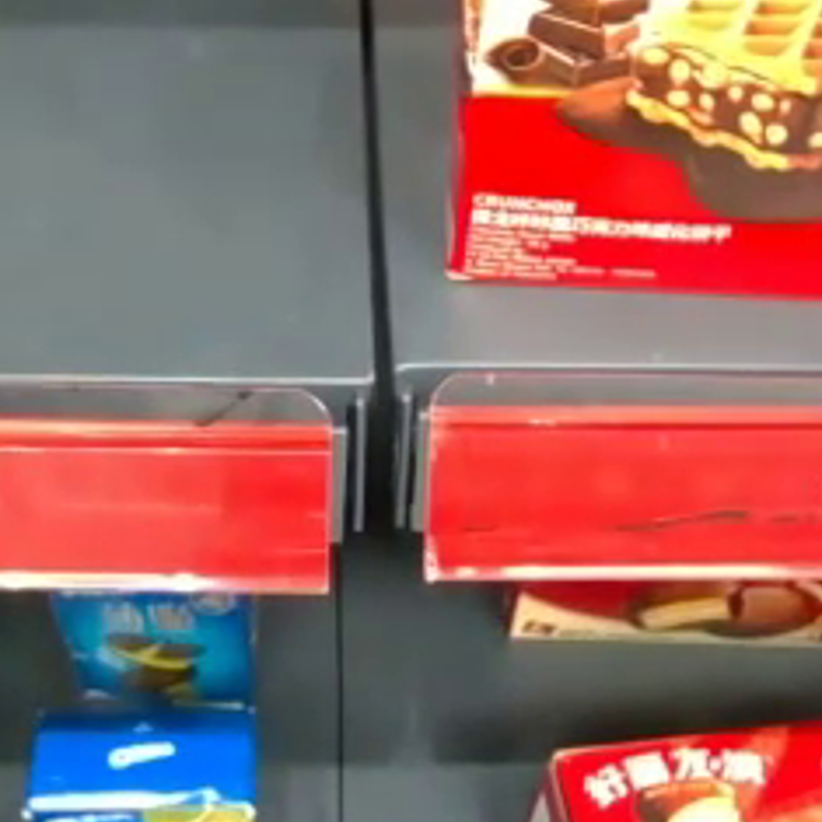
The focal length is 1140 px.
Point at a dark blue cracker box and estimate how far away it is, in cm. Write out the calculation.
Position in the image: (141, 774)
Opposite edges: (26, 809), (253, 809)
Size in pixels = 253 - 26 = 227 px
Actual size ≈ 9.7 cm
Distance from the camera = focal length * actual size / size in pixels = 1140 * 9.7 / 227 = 48.7 cm
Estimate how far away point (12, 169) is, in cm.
28.6
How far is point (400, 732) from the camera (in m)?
0.634
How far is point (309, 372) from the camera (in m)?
0.246
